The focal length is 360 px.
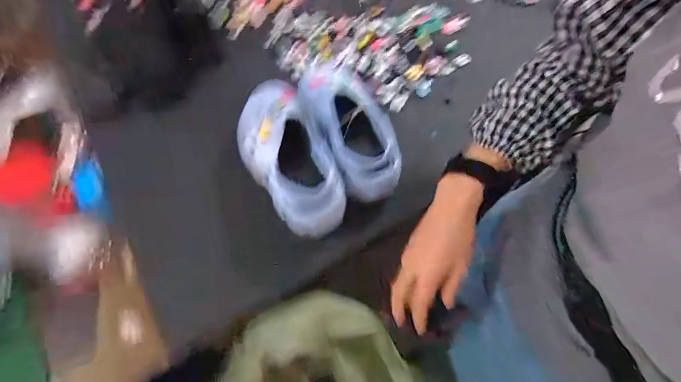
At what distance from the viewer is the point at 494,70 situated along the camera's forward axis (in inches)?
28.63

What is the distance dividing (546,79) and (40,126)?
2.782 ft

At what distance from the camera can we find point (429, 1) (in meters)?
0.835

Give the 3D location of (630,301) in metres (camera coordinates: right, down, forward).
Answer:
(0.211, 0.080, 0.263)

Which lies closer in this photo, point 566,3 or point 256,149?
point 566,3

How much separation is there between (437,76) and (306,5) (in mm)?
347

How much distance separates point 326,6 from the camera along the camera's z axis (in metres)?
0.815

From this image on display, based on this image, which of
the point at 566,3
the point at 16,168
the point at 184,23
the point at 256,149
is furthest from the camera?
the point at 184,23

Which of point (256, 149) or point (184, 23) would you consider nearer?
point (256, 149)

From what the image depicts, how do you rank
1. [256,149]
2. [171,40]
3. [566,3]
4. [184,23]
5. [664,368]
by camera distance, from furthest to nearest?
[171,40], [184,23], [256,149], [566,3], [664,368]

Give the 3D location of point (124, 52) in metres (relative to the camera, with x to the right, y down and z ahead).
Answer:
(-0.527, -0.339, 0.884)

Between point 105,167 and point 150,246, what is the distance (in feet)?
0.479

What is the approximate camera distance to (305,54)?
72.2 centimetres

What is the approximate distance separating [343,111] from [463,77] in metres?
0.320

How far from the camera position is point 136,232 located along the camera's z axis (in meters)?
0.594

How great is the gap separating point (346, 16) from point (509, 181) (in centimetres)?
57.7

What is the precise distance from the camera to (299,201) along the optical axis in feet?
1.586

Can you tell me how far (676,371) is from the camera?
9.16 inches

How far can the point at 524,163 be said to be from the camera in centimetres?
37.1

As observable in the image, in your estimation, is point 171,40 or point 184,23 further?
point 171,40

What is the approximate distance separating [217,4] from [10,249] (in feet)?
1.934

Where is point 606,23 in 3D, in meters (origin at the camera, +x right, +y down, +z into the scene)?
(0.210, -0.133, 0.287)

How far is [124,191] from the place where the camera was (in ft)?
1.923
